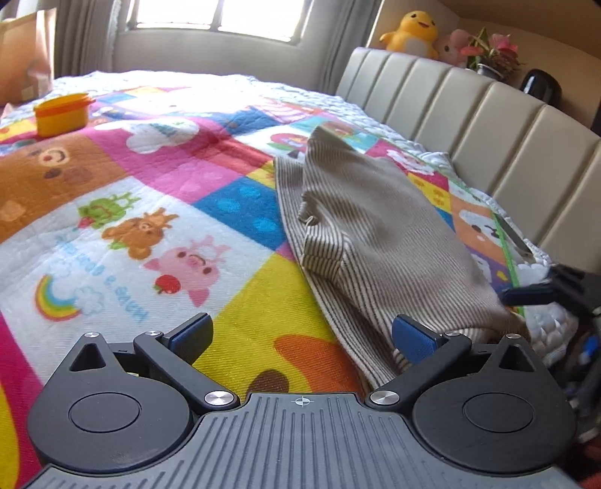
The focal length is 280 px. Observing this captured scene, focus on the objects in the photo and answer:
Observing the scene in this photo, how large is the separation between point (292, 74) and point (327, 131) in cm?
201.9

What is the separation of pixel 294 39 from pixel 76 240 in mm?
2316

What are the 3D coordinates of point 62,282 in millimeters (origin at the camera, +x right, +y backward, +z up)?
(-167, -141, -23)

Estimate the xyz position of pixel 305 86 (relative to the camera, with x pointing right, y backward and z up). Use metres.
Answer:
(0.024, -2.009, 1.312)

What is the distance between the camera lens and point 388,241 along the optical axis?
0.241 metres

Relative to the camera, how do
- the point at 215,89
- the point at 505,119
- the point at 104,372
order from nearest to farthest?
the point at 104,372
the point at 505,119
the point at 215,89

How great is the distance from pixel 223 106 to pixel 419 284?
545 millimetres

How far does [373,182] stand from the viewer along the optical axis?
308 millimetres

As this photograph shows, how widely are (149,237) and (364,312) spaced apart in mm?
176

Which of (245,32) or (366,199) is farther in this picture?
(245,32)

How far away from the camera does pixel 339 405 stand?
0.060 m

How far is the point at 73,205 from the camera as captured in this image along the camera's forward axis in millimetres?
199

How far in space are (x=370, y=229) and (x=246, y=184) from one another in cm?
15.5

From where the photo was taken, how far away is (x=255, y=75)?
185.8 cm

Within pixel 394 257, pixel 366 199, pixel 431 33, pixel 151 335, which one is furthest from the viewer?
pixel 431 33

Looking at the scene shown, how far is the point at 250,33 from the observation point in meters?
1.678

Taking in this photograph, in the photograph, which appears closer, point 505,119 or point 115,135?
point 115,135

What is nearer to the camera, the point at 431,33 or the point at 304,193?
the point at 304,193

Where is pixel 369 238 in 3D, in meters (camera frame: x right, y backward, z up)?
(0.058, -0.238, 0.009)

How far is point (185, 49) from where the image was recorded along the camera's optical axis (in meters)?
1.557

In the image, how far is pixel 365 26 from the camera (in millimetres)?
1599

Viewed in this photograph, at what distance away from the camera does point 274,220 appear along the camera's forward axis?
0.903 ft

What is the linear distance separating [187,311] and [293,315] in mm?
72
